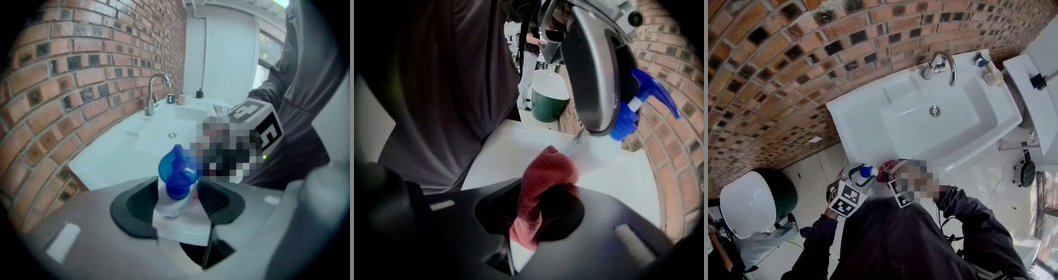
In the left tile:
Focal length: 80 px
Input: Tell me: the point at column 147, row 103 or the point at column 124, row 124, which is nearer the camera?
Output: The point at column 124, row 124
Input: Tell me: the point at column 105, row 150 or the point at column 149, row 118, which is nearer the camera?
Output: The point at column 105, row 150
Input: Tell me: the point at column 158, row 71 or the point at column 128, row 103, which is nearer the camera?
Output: The point at column 128, row 103
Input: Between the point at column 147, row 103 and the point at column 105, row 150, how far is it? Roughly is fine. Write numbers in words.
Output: Thirty-seven centimetres
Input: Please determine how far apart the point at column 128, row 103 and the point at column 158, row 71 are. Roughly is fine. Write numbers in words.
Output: Forty-four centimetres
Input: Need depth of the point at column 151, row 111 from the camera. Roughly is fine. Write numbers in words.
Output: Fifty-two centimetres
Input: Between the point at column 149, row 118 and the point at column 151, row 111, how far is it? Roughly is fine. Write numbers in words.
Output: Six centimetres
